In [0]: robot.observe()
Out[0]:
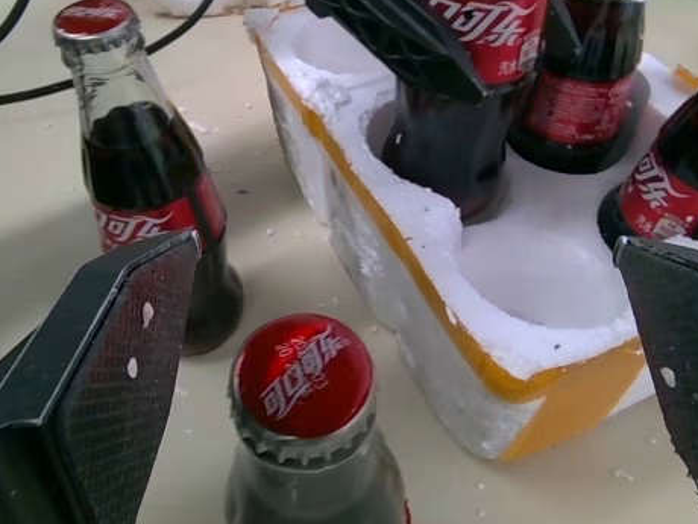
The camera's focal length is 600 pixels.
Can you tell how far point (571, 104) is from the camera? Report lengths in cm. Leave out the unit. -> 27.3
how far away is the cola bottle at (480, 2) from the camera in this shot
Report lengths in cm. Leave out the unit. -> 20.5
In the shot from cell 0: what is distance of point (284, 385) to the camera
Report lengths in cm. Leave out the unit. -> 11.8
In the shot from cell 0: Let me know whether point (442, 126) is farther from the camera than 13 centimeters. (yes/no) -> Yes.
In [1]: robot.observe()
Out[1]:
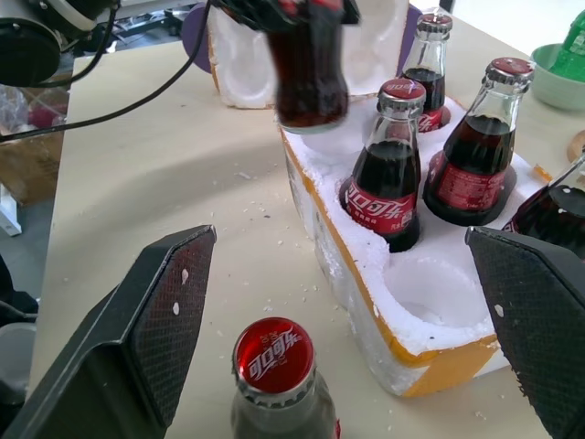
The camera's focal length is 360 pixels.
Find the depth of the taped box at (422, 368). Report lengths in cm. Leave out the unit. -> 20.7
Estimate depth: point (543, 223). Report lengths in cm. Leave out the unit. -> 20.9
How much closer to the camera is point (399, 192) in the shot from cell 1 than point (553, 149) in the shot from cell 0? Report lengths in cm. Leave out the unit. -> 4.4
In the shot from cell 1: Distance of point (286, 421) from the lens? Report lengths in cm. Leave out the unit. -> 13.1
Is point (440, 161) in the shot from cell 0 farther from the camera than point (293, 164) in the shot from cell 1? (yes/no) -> No.
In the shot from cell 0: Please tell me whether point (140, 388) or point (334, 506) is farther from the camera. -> point (334, 506)
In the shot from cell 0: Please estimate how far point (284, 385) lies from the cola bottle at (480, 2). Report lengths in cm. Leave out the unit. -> 15.5
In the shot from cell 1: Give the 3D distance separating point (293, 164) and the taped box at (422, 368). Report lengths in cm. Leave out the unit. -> 19.3
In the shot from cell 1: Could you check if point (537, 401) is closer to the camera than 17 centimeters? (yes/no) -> Yes.
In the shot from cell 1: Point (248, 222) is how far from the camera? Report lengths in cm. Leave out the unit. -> 39.5
